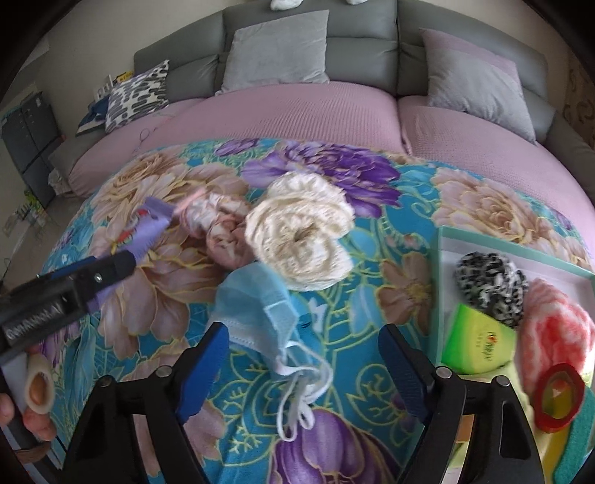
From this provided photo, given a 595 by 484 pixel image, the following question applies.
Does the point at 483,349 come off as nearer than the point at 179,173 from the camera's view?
Yes

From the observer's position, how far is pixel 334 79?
0.615 meters

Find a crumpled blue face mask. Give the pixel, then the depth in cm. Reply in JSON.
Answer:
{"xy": [260, 313], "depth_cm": 13.8}

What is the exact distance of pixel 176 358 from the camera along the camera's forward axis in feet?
0.512

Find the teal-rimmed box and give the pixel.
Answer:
(441, 268)

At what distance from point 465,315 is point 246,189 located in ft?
0.848

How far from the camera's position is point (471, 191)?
23.3cm

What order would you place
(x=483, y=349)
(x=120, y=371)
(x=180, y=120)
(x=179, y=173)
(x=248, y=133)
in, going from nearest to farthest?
(x=483, y=349)
(x=120, y=371)
(x=179, y=173)
(x=248, y=133)
(x=180, y=120)

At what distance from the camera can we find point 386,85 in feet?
2.009

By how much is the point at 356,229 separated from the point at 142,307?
22.4 cm

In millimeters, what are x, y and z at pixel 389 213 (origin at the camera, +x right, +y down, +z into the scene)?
(90, -51, 220)

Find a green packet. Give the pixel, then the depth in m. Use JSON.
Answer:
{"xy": [480, 346], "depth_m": 0.113}

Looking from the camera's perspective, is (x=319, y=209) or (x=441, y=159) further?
(x=441, y=159)

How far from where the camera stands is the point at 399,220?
21.4 centimetres

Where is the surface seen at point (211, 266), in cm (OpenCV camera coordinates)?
(-8.3, 0.3, 20.0)

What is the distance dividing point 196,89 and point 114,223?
37.94 inches

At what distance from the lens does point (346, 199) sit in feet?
0.768

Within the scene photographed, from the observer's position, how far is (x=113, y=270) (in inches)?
4.36

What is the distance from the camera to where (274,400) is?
0.138 m

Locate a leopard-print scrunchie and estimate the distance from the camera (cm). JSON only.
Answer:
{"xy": [487, 287], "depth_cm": 12.3}

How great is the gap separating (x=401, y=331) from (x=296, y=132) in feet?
1.168
